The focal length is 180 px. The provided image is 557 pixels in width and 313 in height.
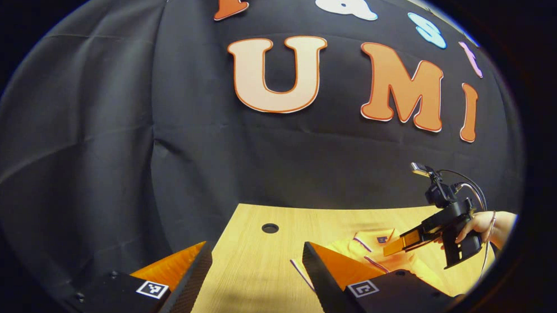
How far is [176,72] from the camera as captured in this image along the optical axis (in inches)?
20.52

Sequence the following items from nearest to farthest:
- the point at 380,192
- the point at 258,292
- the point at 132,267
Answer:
the point at 258,292 → the point at 132,267 → the point at 380,192

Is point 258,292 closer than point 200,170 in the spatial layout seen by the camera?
Yes

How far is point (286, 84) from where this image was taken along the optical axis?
0.562 metres

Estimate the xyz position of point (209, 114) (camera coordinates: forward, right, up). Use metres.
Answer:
(0.589, -0.240, 0.173)

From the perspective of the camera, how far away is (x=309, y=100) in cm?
56.0

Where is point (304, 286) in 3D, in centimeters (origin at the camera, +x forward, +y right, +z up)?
(31.5, 7.6, -34.5)

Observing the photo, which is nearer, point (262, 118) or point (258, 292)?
point (258, 292)

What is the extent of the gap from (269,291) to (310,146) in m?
0.510

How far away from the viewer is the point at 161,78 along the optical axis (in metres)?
0.509

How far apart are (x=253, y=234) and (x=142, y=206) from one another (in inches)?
16.49

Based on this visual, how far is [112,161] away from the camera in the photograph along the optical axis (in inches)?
14.57

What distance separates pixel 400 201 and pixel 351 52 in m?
0.694

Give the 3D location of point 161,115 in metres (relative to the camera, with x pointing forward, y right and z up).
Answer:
(0.542, -0.419, 0.180)

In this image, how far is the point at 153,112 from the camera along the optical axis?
532 mm

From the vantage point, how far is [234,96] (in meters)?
0.592

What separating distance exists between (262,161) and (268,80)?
0.327m

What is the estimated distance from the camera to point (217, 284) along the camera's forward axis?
0.307m

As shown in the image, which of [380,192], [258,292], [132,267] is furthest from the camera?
[380,192]

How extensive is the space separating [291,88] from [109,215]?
760mm

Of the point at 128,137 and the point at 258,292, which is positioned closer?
the point at 258,292

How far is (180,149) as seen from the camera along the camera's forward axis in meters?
0.581

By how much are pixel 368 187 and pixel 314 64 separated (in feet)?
1.785
